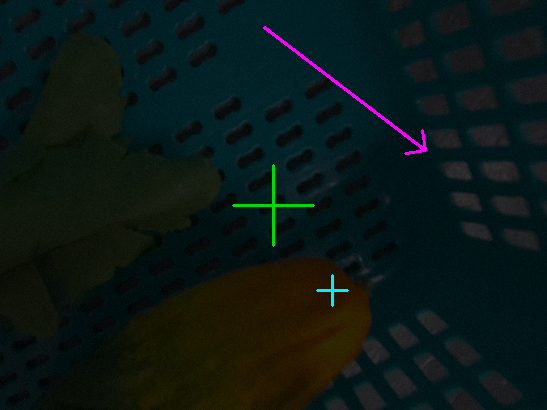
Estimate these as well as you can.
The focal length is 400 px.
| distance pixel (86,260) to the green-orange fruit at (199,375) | 5.3 cm |
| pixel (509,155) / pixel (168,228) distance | 11.1 cm |
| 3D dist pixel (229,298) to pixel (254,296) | 0.8 cm |
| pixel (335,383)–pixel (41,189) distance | 13.6 cm |
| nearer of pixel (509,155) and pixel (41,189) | pixel (41,189) |
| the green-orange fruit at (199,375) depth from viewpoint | 11.6 cm |
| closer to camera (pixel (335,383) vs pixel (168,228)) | pixel (168,228) |
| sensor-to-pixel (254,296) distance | 12.7 cm |
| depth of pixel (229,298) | 12.6 cm |
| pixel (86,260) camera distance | 12.6 cm |
